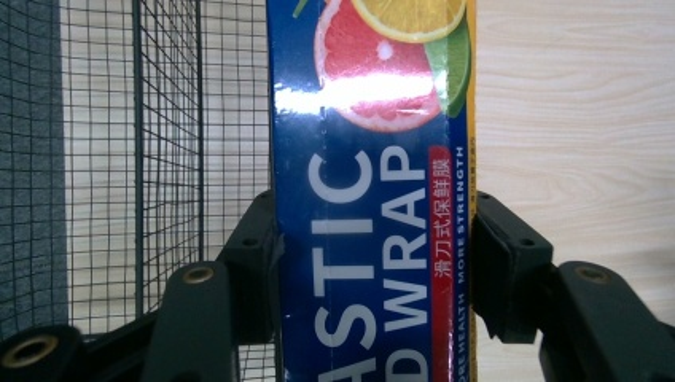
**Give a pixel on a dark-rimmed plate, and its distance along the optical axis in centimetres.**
Can't see any dark-rimmed plate.

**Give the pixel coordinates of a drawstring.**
Not in this picture.

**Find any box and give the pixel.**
x=370, y=223

